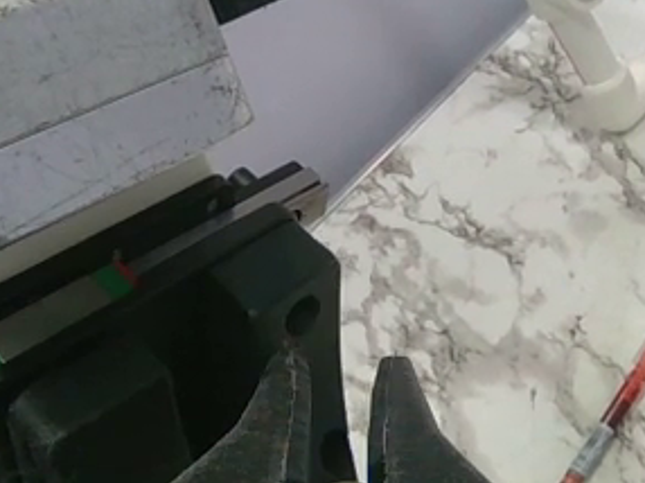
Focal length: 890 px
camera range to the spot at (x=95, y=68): 3.6 inches
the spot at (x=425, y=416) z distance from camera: 4.5 inches
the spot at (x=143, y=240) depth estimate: 6.1 inches
